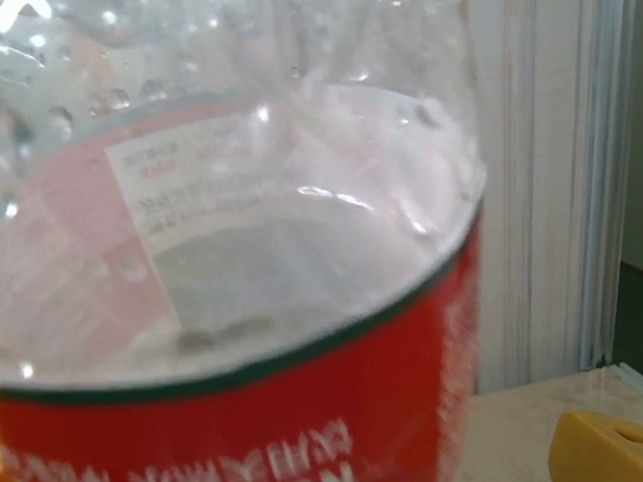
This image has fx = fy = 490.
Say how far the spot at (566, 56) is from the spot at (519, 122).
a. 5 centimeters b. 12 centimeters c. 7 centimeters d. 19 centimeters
b.
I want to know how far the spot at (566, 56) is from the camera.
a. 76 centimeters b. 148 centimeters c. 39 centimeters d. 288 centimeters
a.
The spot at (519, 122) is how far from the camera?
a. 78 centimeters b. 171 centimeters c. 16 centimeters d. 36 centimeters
a.
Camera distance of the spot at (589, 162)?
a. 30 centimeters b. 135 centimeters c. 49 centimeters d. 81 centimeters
d.
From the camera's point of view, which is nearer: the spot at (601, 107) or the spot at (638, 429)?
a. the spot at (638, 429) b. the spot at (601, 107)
a.
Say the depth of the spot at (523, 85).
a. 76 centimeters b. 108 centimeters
a.
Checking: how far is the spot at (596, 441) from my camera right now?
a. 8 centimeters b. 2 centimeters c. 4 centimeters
a.
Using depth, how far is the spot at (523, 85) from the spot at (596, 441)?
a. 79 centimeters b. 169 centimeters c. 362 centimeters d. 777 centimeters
a.
